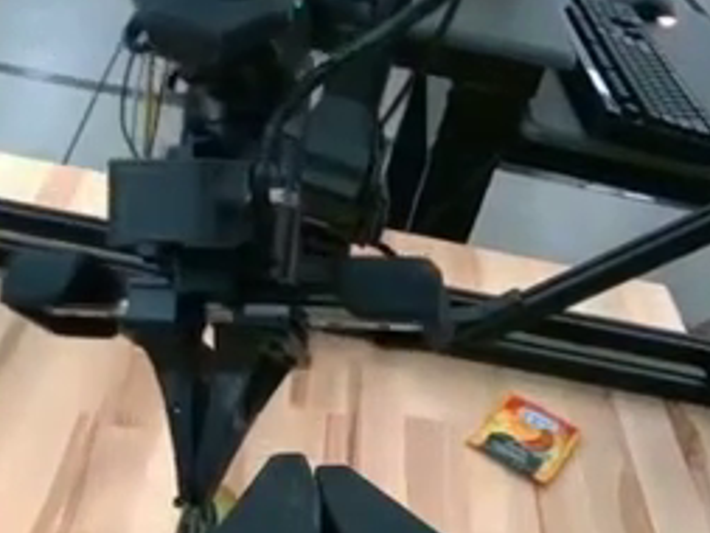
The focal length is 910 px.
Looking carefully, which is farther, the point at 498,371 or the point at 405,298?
the point at 498,371

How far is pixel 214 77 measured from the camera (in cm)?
34.2

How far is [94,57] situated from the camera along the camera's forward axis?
309.2cm

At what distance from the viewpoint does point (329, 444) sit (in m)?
0.642

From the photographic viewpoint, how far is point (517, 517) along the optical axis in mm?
629

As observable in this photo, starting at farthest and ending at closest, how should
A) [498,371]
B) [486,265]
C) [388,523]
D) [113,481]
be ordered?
[486,265]
[498,371]
[113,481]
[388,523]

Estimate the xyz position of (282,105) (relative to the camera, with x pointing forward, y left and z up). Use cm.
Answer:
(35.3, 2.9, 6.1)

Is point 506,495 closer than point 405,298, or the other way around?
point 405,298

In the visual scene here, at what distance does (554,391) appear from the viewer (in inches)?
29.78

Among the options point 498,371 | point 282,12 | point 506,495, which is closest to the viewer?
point 282,12

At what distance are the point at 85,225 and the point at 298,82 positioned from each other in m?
0.462

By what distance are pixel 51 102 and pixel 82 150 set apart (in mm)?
311

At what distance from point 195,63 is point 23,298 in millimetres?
126

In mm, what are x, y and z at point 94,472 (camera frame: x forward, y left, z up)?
(568, 170, -134)

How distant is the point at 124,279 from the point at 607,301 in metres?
0.583

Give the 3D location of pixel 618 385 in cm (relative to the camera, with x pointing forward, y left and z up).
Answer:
(78.2, -21.6, -10.1)

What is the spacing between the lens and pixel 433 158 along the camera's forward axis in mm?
1066

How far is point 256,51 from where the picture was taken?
33.2cm

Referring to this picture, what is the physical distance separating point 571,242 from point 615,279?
72.53 inches

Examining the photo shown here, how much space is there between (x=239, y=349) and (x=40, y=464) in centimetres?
26.8

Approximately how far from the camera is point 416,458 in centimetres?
65.3

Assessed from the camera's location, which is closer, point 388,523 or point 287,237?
point 388,523

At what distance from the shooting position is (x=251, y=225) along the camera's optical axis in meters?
0.340
